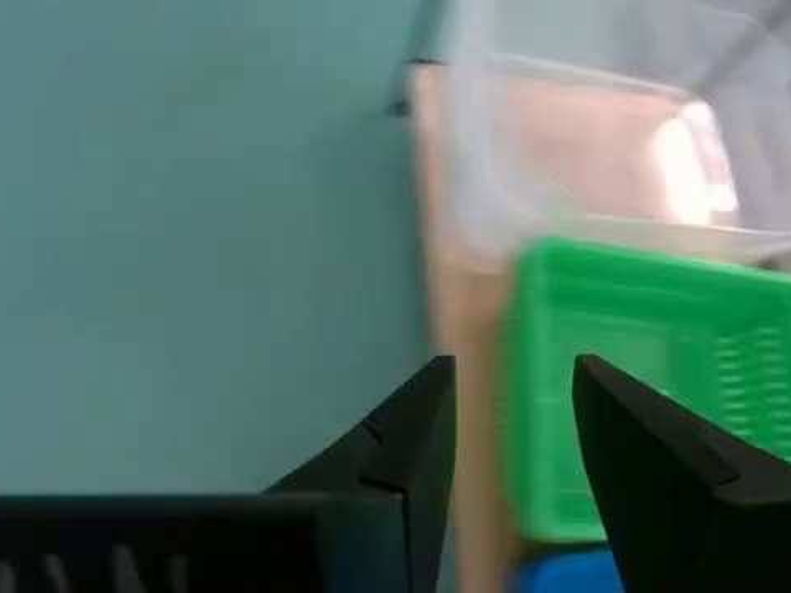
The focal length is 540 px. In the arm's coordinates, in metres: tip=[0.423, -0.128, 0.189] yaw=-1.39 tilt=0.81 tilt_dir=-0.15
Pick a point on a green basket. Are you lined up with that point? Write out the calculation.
Green basket: pixel (678, 379)
Spot straight below the gripper: (381, 464)
Error right in the picture ≈ 0.154 m
Error up in the picture ≈ 0.045 m
Picture right, in the arm's axes = (cos(yaw), sin(yaw)) = (cos(-1.39), sin(-1.39)) = (0.180, -0.984)
Picture up, in the arm's axes = (-sin(yaw), cos(yaw)) = (0.984, 0.180)
Move = error right × picture right + error up × picture up = 0.154 × (0.180, -0.984) + 0.045 × (0.984, 0.180) = (0.072, -0.143) m
Target = tip + move = (0.423, -0.128) + (0.072, -0.143) = (0.495, -0.271) m
Length of the move = √(0.072² + (-0.143)²) = 0.160 m
Lined up (within 0.02 m)? 0.160 ≥ 0.02, so no
